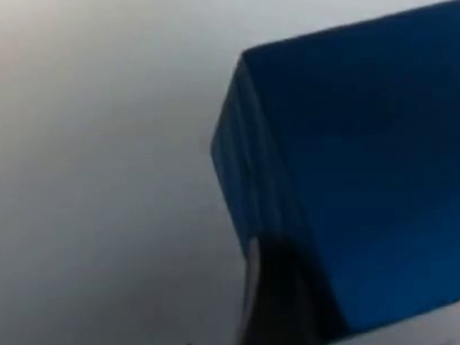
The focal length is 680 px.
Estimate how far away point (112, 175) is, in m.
0.209
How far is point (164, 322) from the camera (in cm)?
19.5
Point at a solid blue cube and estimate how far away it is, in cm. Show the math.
Position in the image: (375, 143)
Opposite edges: (353, 24), (422, 312)
Size in pixels = √((422 - 353)² + (312 - 24)²) = 296 px
True size ≈ 4.9 cm
Depth = focal length · true size / size in pixels = 680 · 4.9 / 296 = 11.3 cm
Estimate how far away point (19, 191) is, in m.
0.205
